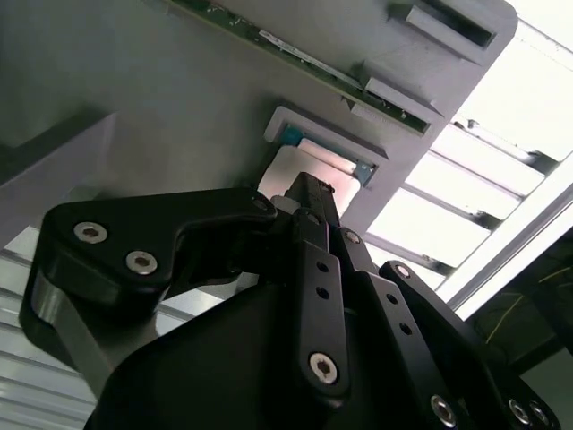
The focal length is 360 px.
- The chip near (300, 161) to the point at (415, 243), how far? A rough figure will do.
- 9 centimetres
- Check if the point at (313, 89) is closer to camera than the point at (491, 326).
- Yes
- How far does the camera sit from the chip near (300, 161)? A rough figure will do.
- 16 centimetres
- what is distance of the point at (102, 322) to the camera
A rough figure will do.
- 7 centimetres
- Tell me the distance from the viewpoint to the point at (323, 279). A rough figure will do.
- 9 centimetres
- Is the separation between the point at (543, 50) and the camera under 24 centimetres?
- Yes
- is the point at (415, 243) further away than 30 centimetres from cam
- No
- Camera distance of the point at (257, 329)? A rough figure will do.
- 7 centimetres
